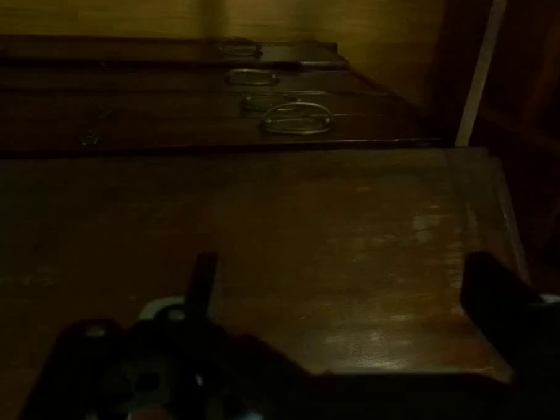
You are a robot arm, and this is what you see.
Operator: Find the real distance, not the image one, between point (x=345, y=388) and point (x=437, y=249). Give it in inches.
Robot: Point (x=437, y=249) lies at a distance from point (x=345, y=388) of about 18.4in.
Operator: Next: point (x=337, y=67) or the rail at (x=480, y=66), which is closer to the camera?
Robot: Looking at point (x=337, y=67) and the rail at (x=480, y=66), what sits nearer the lens is the rail at (x=480, y=66).
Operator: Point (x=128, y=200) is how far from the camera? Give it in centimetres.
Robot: Along the camera's viewing axis, point (x=128, y=200) is 45.5cm out.
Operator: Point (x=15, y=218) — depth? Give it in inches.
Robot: The range from the camera to point (x=15, y=218) is 16.7in.
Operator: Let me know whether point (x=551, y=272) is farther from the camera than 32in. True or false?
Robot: True
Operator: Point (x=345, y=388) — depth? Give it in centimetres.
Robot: Point (x=345, y=388) appears at a camera distance of 8.4cm.
